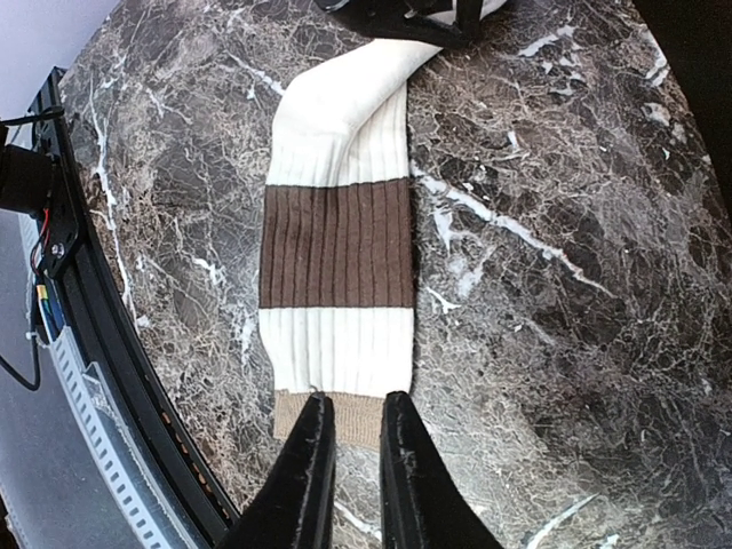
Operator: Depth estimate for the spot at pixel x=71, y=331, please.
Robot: about 28.3 cm
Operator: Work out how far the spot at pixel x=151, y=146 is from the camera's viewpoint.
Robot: about 26.3 cm
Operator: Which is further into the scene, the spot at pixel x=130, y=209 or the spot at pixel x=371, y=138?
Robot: the spot at pixel x=130, y=209
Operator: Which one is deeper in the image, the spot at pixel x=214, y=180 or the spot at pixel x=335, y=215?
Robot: the spot at pixel x=214, y=180
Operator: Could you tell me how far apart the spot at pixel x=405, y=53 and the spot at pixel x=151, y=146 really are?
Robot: about 20.2 cm
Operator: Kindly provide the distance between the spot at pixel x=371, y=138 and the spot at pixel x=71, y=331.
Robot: about 29.9 cm
